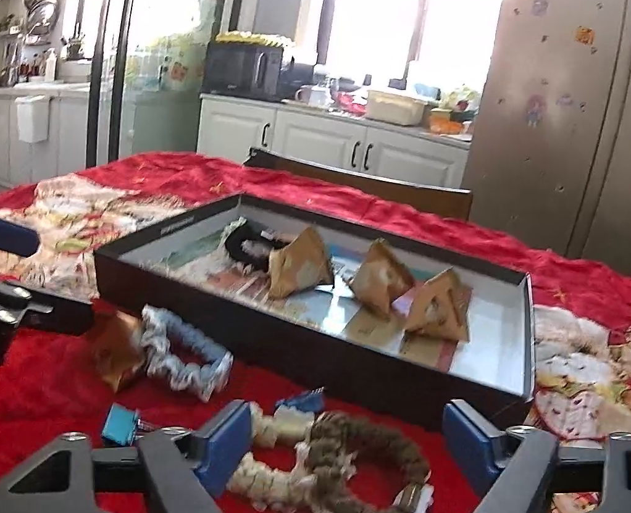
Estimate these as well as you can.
1. What's the z-distance of the point at (373, 315) from the camera? In feet, please.
1.2 ft
2. Relative to the camera, is the point at (85, 290) farther off than the point at (565, 193)?
No
3. Ranking the point at (203, 21) and the point at (480, 175) by distance from the camera, which comes out farther?
The point at (203, 21)
4. Measure the straight-line distance from the point at (203, 21) to the point at (480, 175). In feet, please.
5.6 ft
5. In three-dimensional space, how far apart are the point at (373, 315) and the point at (469, 109)? In feet, please.
5.6 ft
6. Depth reading at the point at (622, 190)? In feet, please.
3.9 ft
